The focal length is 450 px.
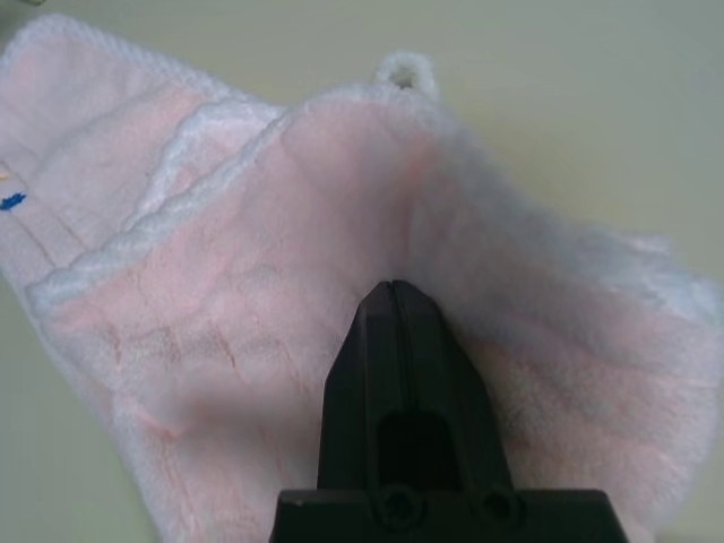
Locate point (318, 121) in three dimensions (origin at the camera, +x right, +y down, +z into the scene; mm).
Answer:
(-11, -46, 136)

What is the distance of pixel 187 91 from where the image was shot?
0.184 metres

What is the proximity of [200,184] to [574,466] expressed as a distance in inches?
5.39

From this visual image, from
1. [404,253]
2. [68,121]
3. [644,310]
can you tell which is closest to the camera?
[644,310]

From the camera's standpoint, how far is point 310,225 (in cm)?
14.2

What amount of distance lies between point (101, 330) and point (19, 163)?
0.429 ft

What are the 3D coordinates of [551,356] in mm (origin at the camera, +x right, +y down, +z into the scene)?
(44, 19, 99)

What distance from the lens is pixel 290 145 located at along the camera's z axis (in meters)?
0.142

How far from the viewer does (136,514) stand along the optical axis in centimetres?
15.5

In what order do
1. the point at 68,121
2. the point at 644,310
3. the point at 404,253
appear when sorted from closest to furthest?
the point at 644,310 < the point at 404,253 < the point at 68,121

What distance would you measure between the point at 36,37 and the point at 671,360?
12.32 inches

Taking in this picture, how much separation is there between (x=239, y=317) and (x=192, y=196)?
0.046m

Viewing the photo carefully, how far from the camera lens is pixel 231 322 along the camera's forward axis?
141mm

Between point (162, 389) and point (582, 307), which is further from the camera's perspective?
point (162, 389)

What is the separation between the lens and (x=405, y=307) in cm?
10.7

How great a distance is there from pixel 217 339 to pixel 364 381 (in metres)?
0.069

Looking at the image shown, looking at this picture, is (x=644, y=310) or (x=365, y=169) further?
(x=365, y=169)

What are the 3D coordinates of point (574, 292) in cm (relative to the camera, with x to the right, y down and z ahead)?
(4.7, 0.5, 9.6)

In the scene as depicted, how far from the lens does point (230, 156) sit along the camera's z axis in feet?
0.528

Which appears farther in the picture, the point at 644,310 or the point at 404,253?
the point at 404,253

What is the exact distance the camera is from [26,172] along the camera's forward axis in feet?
0.696

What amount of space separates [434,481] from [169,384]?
0.090 metres

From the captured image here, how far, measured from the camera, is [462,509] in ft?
0.200
